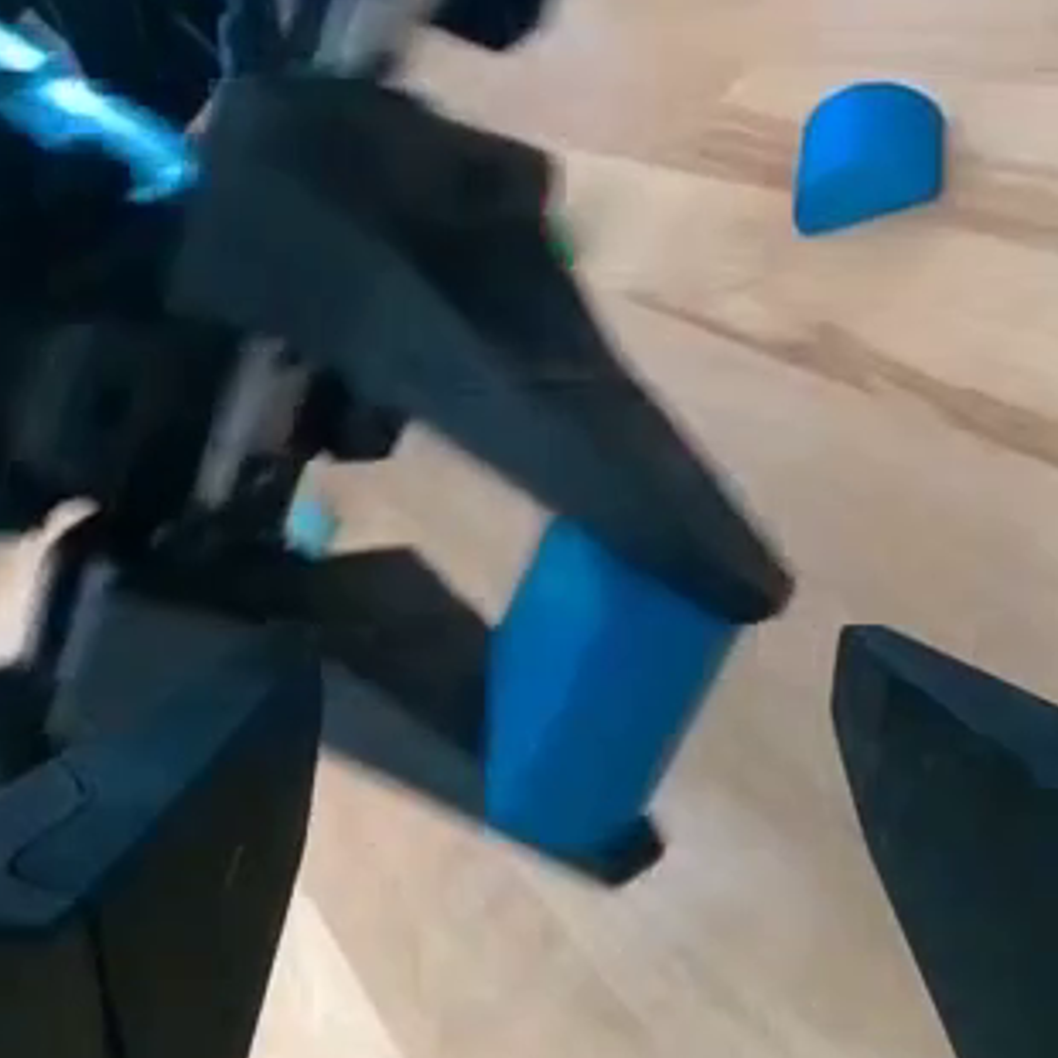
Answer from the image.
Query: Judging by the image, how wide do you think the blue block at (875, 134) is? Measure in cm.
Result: roughly 3.6 centimetres
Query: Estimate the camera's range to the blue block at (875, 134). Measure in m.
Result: Depth: 0.281 metres.
